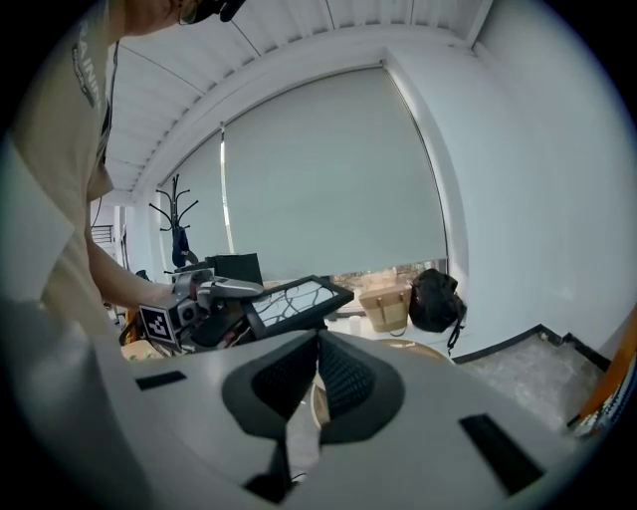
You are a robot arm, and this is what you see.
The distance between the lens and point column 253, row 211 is 117.7 cm.
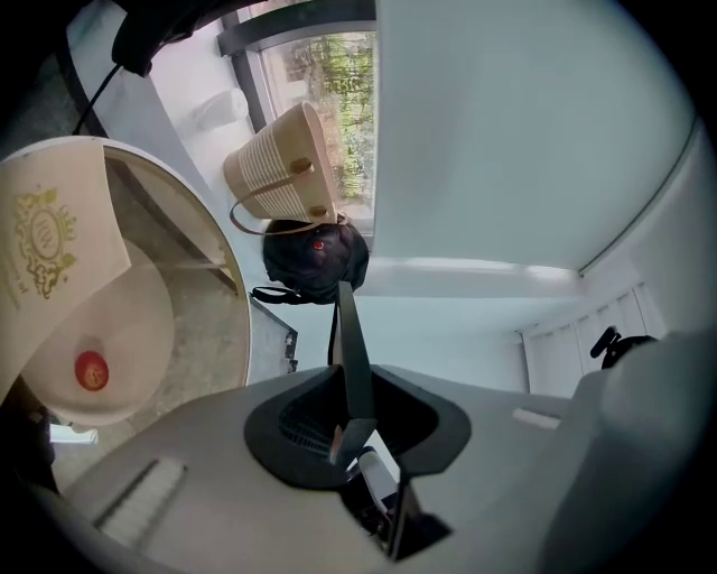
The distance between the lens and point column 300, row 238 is 49.5 cm.
